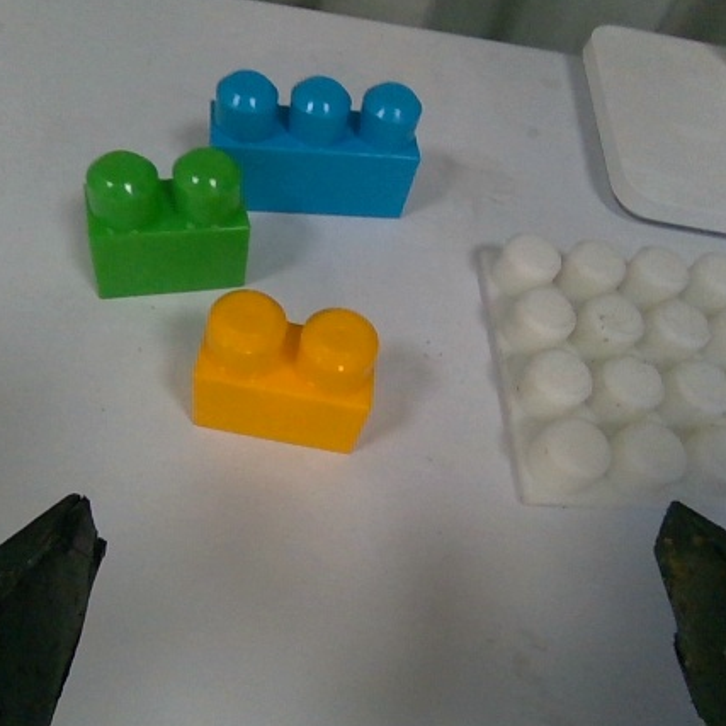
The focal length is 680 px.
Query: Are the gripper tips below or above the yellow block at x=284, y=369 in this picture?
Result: Below
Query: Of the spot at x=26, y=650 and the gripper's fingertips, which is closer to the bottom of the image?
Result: The spot at x=26, y=650
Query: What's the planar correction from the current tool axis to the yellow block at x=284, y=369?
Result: Left 17 millimeters, down 43 millimeters
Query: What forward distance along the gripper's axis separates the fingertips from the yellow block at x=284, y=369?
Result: Approx. 130 millimeters
